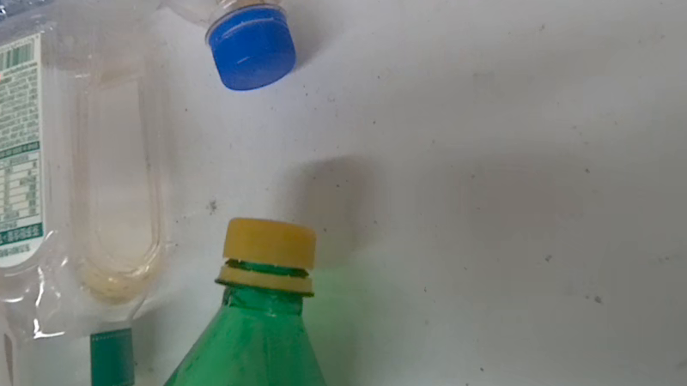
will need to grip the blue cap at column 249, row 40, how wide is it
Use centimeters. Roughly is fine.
3 centimeters
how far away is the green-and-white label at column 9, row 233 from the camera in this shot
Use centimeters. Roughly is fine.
20 centimeters
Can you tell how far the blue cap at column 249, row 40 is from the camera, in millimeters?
211 millimeters
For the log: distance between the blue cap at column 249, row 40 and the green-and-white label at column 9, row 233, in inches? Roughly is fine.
4 inches
